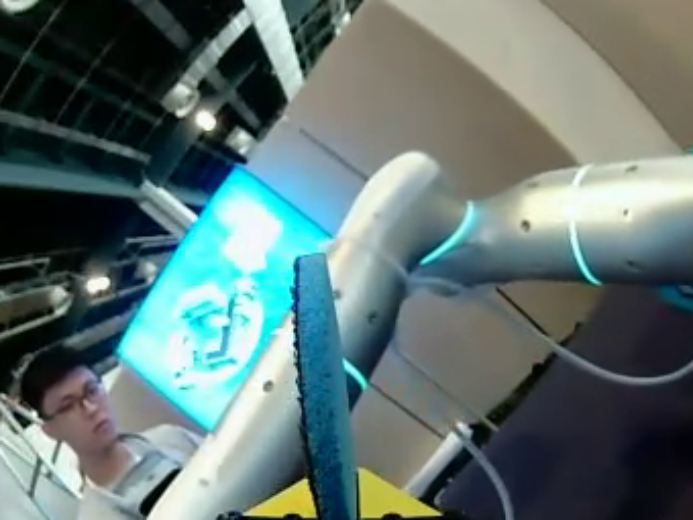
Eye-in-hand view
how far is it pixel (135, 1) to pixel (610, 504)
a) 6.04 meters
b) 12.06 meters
a
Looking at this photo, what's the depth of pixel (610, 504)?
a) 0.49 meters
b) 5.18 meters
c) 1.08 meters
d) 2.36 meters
a
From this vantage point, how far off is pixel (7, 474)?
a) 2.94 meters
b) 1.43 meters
b
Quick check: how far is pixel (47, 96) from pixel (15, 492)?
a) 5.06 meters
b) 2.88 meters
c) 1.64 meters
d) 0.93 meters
a
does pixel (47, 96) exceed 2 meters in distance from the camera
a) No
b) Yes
b
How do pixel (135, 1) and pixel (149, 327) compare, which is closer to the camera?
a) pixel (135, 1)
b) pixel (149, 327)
b
